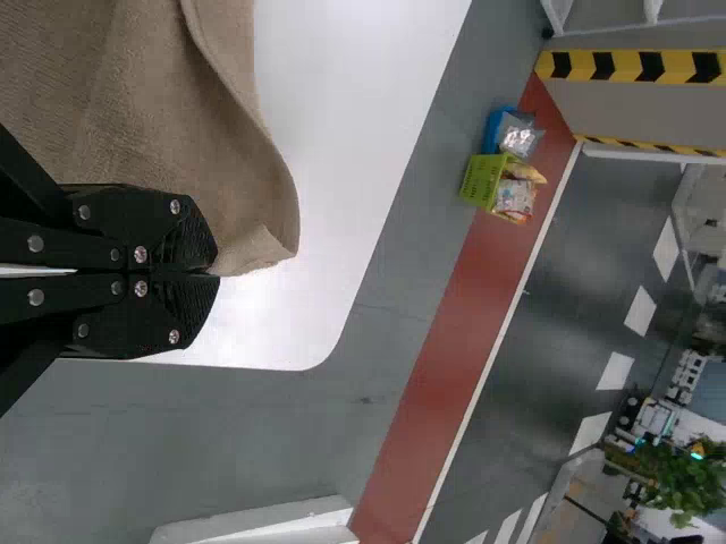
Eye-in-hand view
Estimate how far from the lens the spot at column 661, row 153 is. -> 249.8 centimeters from the camera.
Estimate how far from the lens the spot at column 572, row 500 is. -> 564.0 centimeters from the camera.
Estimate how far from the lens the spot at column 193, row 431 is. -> 137.5 centimeters from the camera.
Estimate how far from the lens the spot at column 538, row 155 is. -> 245.7 centimeters from the camera.
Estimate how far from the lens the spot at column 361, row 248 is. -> 43.9 centimeters from the camera.
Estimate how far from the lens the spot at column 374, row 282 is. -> 177.6 centimeters from the camera.
